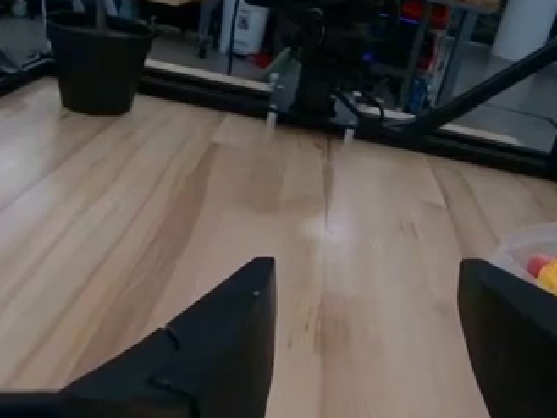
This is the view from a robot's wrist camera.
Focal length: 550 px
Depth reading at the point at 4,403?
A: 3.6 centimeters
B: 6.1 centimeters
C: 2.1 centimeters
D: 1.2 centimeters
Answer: A: 3.6 centimeters
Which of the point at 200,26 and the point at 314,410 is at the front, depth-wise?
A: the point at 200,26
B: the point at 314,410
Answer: B: the point at 314,410
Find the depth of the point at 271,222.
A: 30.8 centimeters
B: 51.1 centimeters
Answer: B: 51.1 centimeters
